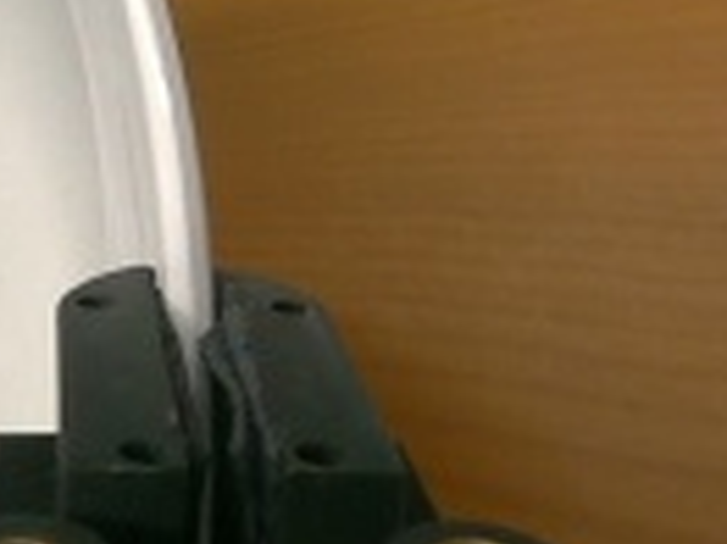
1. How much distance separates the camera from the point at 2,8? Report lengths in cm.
18.1cm
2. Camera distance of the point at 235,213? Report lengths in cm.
21.1cm
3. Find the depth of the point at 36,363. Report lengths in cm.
17.1cm
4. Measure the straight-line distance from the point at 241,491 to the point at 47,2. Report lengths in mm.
111mm
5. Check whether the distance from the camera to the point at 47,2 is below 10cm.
Nope
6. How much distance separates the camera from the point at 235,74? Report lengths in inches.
9.0in
